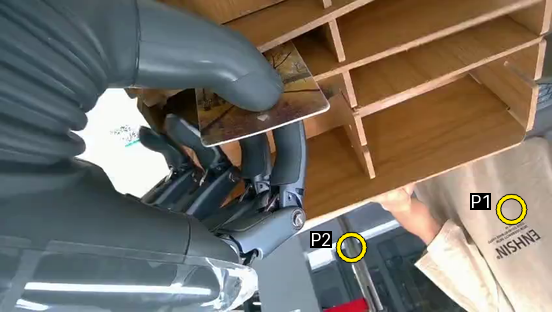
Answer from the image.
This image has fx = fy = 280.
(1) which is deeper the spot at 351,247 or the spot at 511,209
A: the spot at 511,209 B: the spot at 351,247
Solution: B
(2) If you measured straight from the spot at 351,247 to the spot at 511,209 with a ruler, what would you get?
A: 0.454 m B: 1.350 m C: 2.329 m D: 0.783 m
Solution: D
